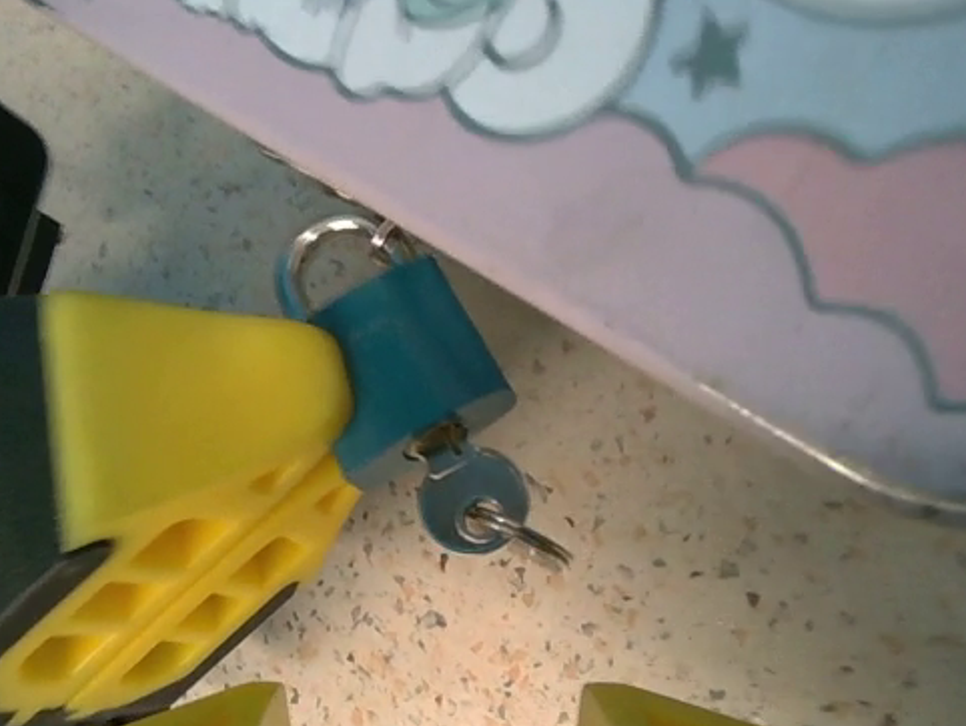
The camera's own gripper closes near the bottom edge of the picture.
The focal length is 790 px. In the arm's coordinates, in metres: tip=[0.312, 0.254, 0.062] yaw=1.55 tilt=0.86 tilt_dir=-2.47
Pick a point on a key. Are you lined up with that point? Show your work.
Key: pixel (469, 500)
Where the gripper would land if it went straight down: (616, 672)
Error right in the image ≈ 0.000 m
Error up in the image ≈ 0.027 m
Image right, in the arm's axes = (cos(yaw), sin(yaw)) = (cos(1.55), sin(1.55)) = (0.021, 1.000)
Image up, in the arm's axes = (-sin(yaw), cos(yaw)) = (-1.000, 0.021)
Move = error right * image right + error up * image up = 0.000 * (0.021, 1.000) + 0.027 * (-1.000, 0.021) = (-0.027, 0.001) m
Target = tip + move = (0.312, 0.254) + (-0.027, 0.001) = (0.285, 0.255) m
Length of the move = sqrt((-0.027)^2 + 0.001^2) = 0.027 m
Lined up (within 0.02 m)? 0.027 >= 0.02, so no
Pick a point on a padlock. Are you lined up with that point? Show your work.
Padlock: pixel (411, 370)
Where the gripper would land if it went straight down: (616, 672)
Error right in the image ≈ -0.002 m
Error up in the image ≈ 0.043 m
Image right, in the arm's axes = (cos(yaw), sin(yaw)) = (cos(1.55), sin(1.55)) = (0.021, 1.000)
Image up, in the arm's axes = (-sin(yaw), cos(yaw)) = (-1.000, 0.021)
Move = error right * image right + error up * image up = -0.002 * (0.021, 1.000) + 0.043 * (-1.000, 0.021) = (-0.043, -0.001) m
Target = tip + move = (0.312, 0.254) + (-0.043, -0.001) = (0.269, 0.253) m
Length of the move = sqrt((-0.043)^2 + (-0.001)^2) = 0.043 m
Lined up (within 0.02 m)? 0.043 >= 0.02, so no
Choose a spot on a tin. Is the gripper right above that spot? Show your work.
Tin: pixel (740, 205)
Where the gripper would land if it went straight down: (616, 672)
Error right in the image ≈ 0.045 m
Error up in the image ≈ 0.044 m
Image right, in the arm's axes = (cos(yaw), sin(yaw)) = (cos(1.55), sin(1.55)) = (0.021, 1.000)
Image up, in the arm's axes = (-sin(yaw), cos(yaw)) = (-1.000, 0.021)
Move = error right * image right + error up * image up = 0.045 * (0.021, 1.000) + 0.044 * (-1.000, 0.021) = (-0.043, 0.046) m
Target = tip + move = (0.312, 0.254) + (-0.043, 0.046) = (0.269, 0.300) m
Length of the move = sqrt((-0.043)^2 + 0.046^2) = 0.063 m
Lined up (within 0.02 m)? 0.063 >= 0.02, so no
